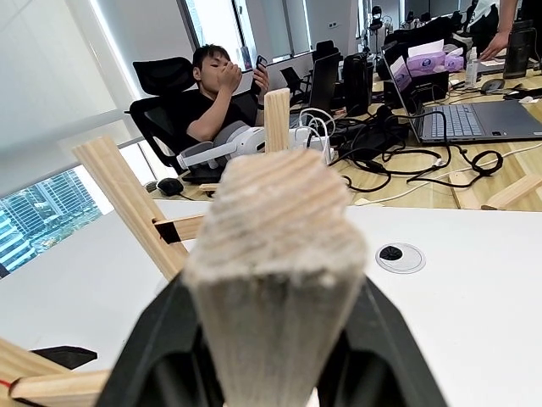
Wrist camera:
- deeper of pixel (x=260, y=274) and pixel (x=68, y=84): pixel (x=68, y=84)
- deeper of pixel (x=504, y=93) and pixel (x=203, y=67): pixel (x=203, y=67)
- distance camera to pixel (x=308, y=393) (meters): 0.068
